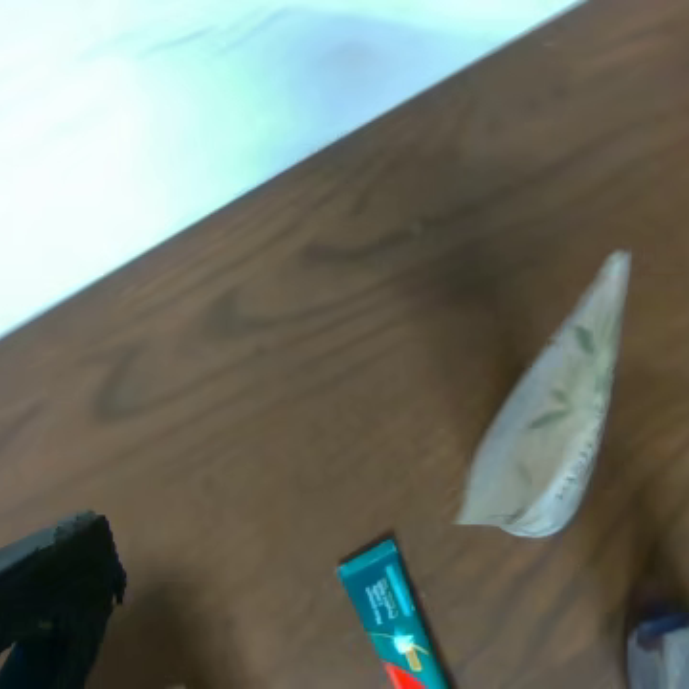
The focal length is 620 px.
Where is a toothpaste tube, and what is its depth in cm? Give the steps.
Position in the image: (395, 617)
Edge pixels: (366, 631), (420, 611)
Span in the image = sqrt((420 - 366)^2 + (631 - 611)^2) = 58 px
Real span: about 3.0 cm
Depth = focal length * real span / span in the image = 620 * 3.0 / 58 = 32.1 cm
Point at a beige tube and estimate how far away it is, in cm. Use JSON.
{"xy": [557, 422], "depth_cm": 16.6}
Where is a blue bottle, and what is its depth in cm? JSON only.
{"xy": [676, 657], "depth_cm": 21.4}
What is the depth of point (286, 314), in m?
0.400
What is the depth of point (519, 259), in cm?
38.6
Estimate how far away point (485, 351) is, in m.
0.369
